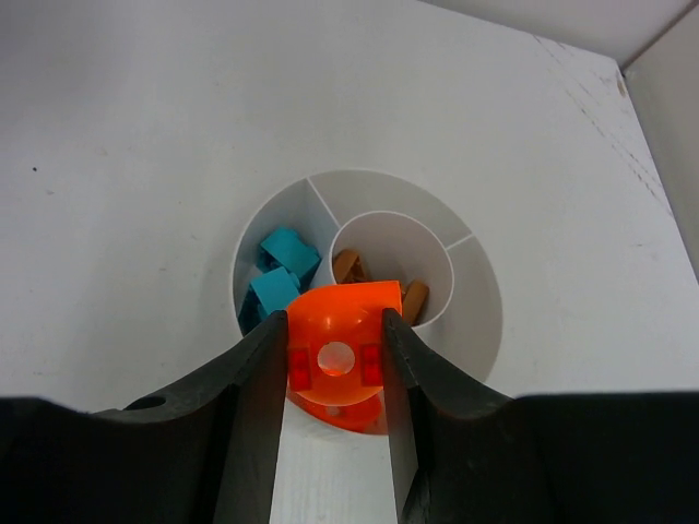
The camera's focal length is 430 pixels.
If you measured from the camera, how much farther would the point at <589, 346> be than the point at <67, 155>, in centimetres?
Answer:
5.4
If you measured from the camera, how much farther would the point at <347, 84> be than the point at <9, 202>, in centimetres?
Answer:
12.8
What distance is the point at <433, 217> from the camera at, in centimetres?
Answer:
27.1
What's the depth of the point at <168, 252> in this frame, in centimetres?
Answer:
29.7
